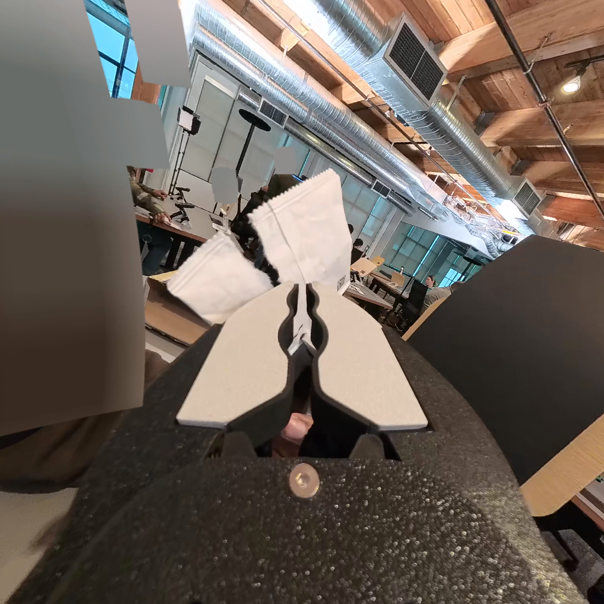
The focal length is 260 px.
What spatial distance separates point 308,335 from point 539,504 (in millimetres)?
445

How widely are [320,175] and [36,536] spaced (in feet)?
1.369

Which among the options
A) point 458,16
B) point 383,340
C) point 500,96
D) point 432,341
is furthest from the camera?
point 500,96

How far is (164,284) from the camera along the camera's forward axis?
664 mm

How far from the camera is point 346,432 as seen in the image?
70mm

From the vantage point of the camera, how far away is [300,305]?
0.519 feet

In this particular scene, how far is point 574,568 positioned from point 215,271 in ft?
9.627

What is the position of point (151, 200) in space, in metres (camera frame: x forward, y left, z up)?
(1.889, 1.097, 0.738)

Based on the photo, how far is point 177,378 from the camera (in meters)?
0.075

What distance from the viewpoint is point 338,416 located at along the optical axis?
2.72 inches

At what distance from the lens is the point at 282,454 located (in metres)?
0.215

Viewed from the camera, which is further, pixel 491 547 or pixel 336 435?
pixel 336 435

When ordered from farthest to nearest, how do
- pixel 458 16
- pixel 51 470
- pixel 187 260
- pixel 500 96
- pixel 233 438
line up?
pixel 500 96
pixel 458 16
pixel 51 470
pixel 187 260
pixel 233 438

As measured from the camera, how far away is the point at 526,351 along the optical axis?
0.439m

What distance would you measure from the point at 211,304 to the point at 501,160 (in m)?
5.475

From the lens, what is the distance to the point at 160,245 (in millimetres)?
2005

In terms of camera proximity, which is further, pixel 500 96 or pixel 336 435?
pixel 500 96

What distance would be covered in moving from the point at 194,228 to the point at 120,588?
84.90 inches

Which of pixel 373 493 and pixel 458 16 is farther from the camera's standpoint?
pixel 458 16

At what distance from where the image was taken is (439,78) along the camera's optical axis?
2.366 metres

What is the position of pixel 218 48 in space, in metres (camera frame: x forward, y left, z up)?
(4.052, 1.317, 3.988)

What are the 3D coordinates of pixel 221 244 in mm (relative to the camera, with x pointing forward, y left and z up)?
(121, 38, 27)
